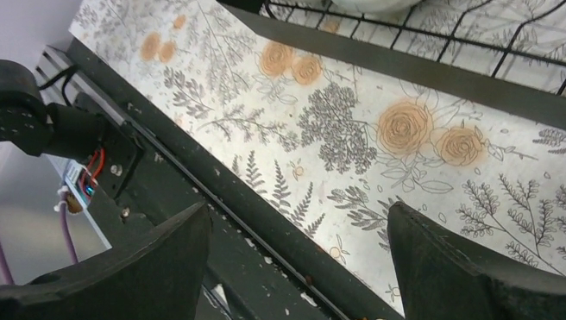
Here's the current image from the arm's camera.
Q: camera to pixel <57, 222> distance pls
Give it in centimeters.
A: Roughly 52.8 centimeters.
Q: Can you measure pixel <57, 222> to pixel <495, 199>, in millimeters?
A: I'd say 542 millimeters.
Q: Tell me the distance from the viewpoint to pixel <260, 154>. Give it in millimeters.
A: Roughly 338 millimeters.
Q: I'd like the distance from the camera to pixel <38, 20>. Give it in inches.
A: The depth is 26.1 inches.
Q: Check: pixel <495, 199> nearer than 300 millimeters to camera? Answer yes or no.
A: Yes.
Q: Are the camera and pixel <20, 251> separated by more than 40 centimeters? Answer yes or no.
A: Yes.
